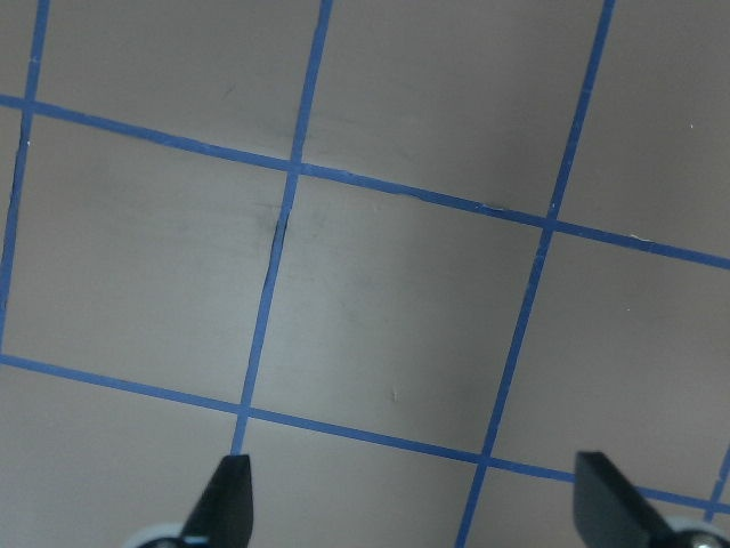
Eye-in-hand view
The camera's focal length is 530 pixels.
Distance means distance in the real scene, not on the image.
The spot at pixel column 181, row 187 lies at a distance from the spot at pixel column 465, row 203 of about 26.0cm.
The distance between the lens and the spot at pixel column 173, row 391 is 50.7cm.
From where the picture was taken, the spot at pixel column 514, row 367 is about 50.7cm away.
